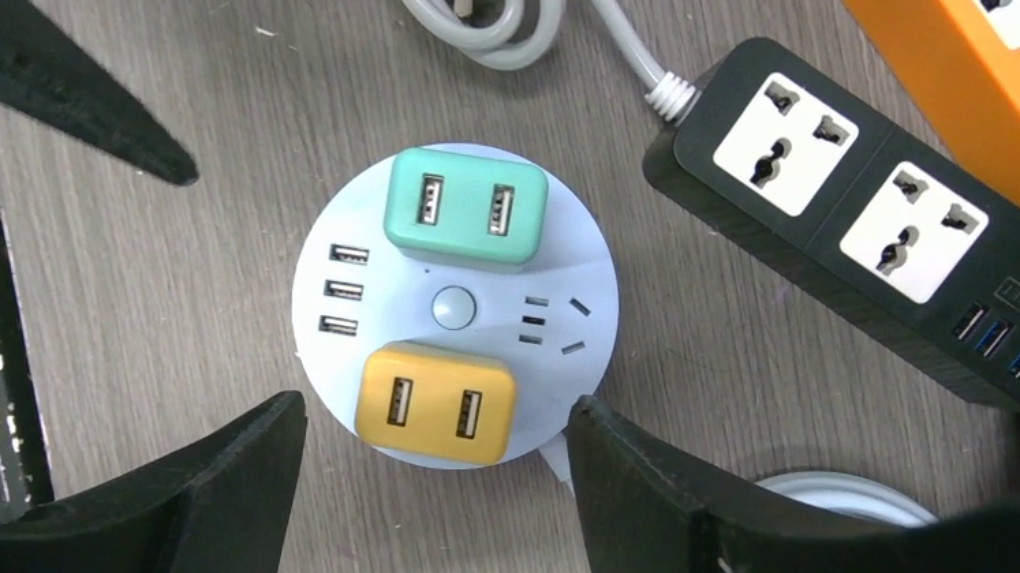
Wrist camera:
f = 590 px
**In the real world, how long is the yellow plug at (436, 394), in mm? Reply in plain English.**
39 millimeters end to end.

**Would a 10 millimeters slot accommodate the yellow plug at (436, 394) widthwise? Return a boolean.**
false

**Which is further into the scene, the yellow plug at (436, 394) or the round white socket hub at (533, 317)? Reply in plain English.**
Looks like the round white socket hub.

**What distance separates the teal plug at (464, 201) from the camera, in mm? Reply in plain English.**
I'd say 148 millimeters.

